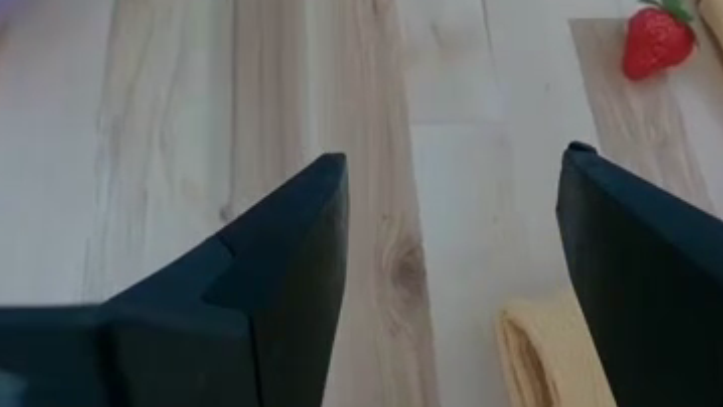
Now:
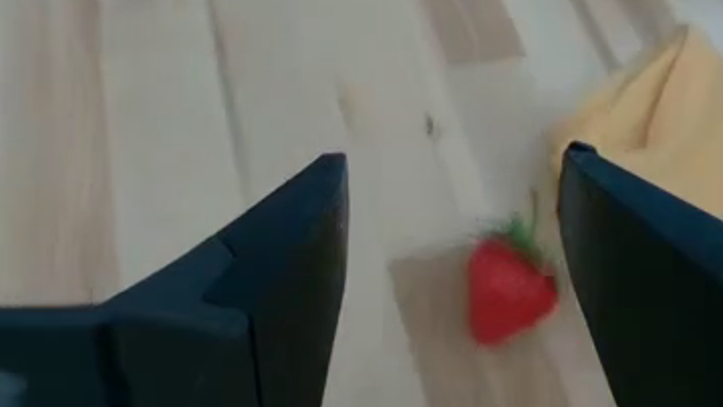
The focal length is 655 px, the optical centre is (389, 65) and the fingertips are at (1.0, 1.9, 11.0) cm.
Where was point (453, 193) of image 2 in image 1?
out of view
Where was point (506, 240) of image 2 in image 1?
[658, 5]
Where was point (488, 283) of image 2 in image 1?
[642, 28]
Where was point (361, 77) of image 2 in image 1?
out of view
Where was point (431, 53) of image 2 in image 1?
out of view
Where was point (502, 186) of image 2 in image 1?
out of view
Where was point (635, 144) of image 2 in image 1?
out of view
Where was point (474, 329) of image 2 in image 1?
[625, 69]
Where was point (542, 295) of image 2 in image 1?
[681, 43]
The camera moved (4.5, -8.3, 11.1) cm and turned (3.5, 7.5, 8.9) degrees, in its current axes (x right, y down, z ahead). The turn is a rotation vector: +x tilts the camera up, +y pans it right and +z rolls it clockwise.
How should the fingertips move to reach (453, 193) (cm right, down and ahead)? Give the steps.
Match in image 1: out of view, so can't triangulate
Depth by eye ≈ 25.0 cm
Right of the camera = (x - centre x) * depth / focal length = (453 - 389) * 25.0 / 655 = 2.4 cm
Down from the camera = (y - centre y) * depth / focal length = (193 - 65) * 25.0 / 655 = 4.9 cm
From the fingertips = (right, down, depth) - fingertips = (2.4, 4.9, 25.0) - (1.0, 1.9, 11.0) = (1.4, 3.0, 14.0) cm
Between the fingers? no
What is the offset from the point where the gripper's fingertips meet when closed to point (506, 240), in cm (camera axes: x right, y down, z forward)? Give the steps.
Match in image 1: (658, 5)
Lens distortion: small
Corrected for the turn = (658, 5) rotated by (-3.5, -7.5, -8.9) degrees = (553, 14)
Shift in y = 14 - 240 = -226 px
Pixels from centre = 14 - 65 = -51 px
Depth = (focal length * move down - pixels from centre * move ahead) / shift = (655 * (-8.3) - (-51) * 11.1) / (-226) = (-5436.5 - (-566.1)) / (-226) = -4870.4 / (-226) = 21.6 cm
Right of the camera = (x - centre x) * depth / focal length = (506 - 389) * 21.6 / 655 = 3.9 cm
Down from the camera = (y - centre y) * depth / focal length = (240 - 65) * 21.6 / 655 = 5.8 cm
From the fingertips = (right, down, depth) - fingertips = (3.9, 5.8, 21.6) - (1.0, 1.9, 11.0) = (2.9, 3.9, 10.6) cm
Between the fingers? no
